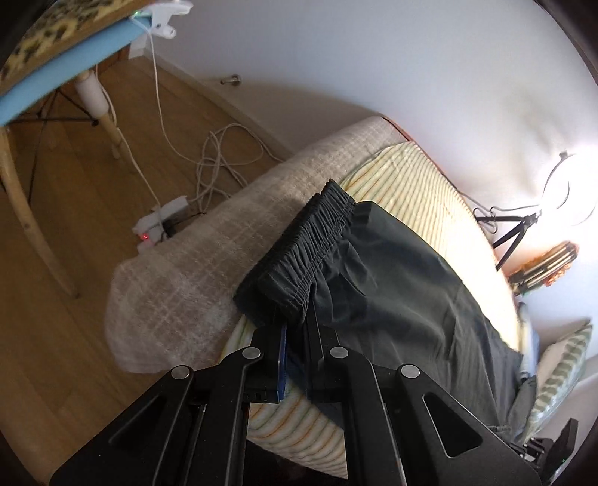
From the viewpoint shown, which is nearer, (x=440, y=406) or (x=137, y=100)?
(x=440, y=406)

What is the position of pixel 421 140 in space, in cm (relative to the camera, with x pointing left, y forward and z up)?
(-33.7, 50.4, 28.7)

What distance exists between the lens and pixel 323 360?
0.077 meters

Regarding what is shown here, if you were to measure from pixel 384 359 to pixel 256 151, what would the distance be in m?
0.719

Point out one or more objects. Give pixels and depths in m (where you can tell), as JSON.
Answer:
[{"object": "tripod", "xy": [523, 224]}, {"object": "elastic waistband", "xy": [314, 239], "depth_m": 0.149}, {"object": "blue chair", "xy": [56, 71]}, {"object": "beige blanket", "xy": [194, 254], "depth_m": 0.134}, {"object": "pants", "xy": [404, 292]}, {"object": "striped pillow", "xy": [561, 366]}]

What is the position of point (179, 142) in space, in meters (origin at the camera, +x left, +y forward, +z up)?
(0.355, 0.579, 0.316)

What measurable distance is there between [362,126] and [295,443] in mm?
465

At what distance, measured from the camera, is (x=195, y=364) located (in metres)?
0.103

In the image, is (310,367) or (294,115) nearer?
(310,367)

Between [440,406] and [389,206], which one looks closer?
[440,406]

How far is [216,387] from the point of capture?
59 mm

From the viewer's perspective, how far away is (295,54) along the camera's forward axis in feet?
1.656

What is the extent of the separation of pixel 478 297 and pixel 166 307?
1.449ft

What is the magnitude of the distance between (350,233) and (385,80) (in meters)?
0.535

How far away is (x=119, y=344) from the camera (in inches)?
3.95

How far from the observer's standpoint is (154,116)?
57.1 cm

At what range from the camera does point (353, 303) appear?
14.8 cm

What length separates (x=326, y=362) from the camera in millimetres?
76
